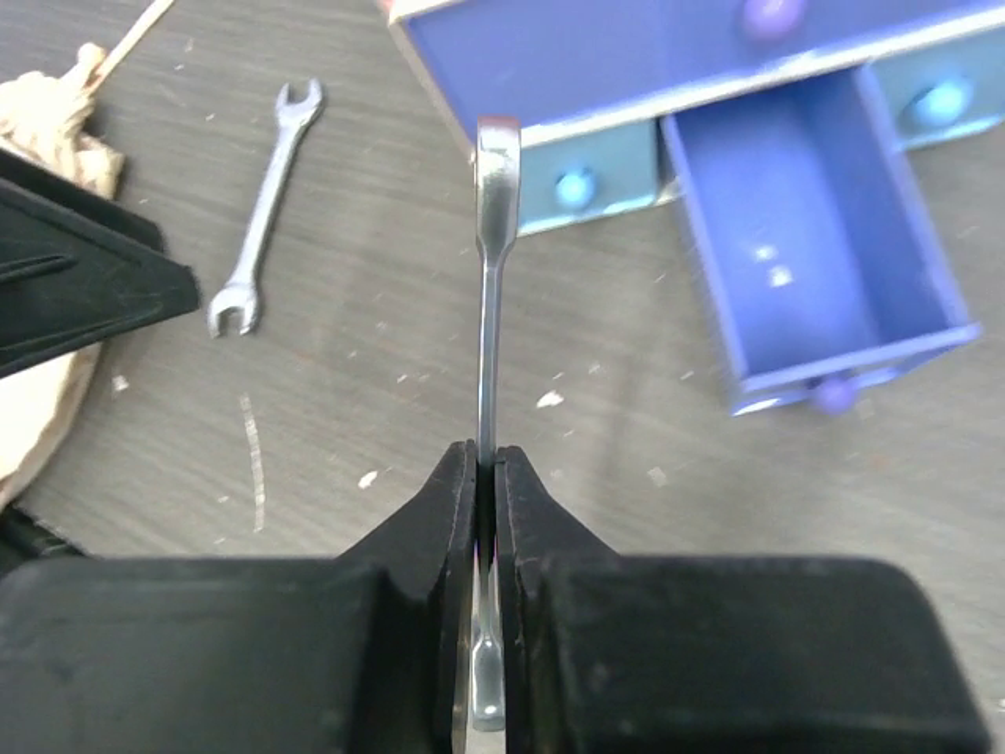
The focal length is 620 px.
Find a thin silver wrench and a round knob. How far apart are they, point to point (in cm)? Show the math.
Thin silver wrench: at (497, 150), depth ~ 10.3 cm
Round knob: at (577, 187), depth ~ 28.1 cm
Gap in the image plane ~ 6.3 cm
Depth gap = 28.1 - 10.3 = 17.8 cm
Distance = sqrt(gap in the image plane**2 + depth gap**2) = sqrt(6.3**2 + 17.8**2) = 18.9 cm
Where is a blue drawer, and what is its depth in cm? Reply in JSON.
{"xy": [836, 297], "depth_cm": 28.3}
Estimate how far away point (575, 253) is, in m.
0.323
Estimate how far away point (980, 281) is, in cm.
26.9
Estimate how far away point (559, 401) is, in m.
0.311
